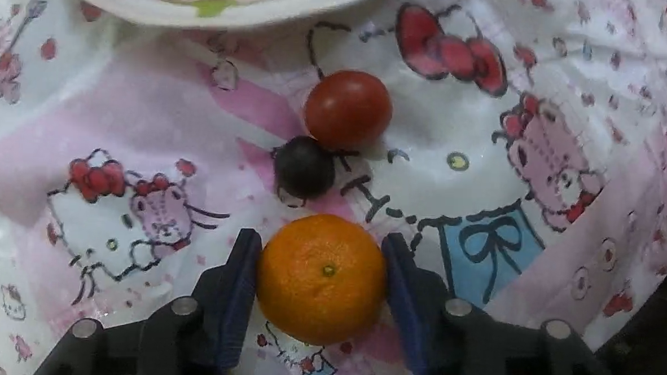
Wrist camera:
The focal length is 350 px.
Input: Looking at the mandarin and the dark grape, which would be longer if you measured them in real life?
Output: the mandarin
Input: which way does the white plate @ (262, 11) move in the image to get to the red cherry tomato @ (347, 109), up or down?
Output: down
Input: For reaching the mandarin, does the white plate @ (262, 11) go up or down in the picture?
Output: down
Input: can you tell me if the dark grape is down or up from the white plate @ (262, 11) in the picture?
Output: down
